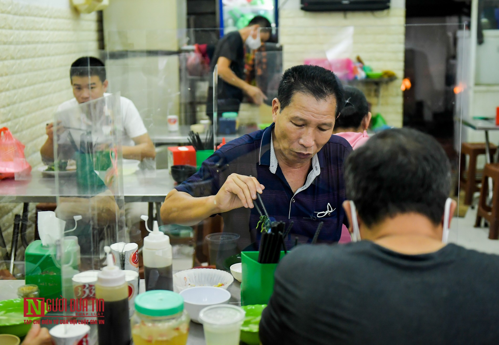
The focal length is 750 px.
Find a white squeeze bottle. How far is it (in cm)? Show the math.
Pixel: (156, 260)
Edge pixels: (146, 216), (160, 288)
Size in the image = √((160 − 146)² + (288 − 216)²) = 73 px
True size ≈ 18.5 cm
Distance = focal length × true size ÷ size in the image = 750 × 18.5 ÷ 73 = 190.1 cm
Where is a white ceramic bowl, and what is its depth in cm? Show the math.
Pixel: (201, 279)
Edge pixels: (173, 280), (233, 278)
Size in the image = √((233 − 173)² + (280 − 278)²) = 60 px
True size ≈ 16.5 cm
Distance = focal length × true size ÷ size in the image = 750 × 16.5 ÷ 60 = 206.2 cm
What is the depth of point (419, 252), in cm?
157.0
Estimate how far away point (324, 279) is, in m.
1.557
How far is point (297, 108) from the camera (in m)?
2.347
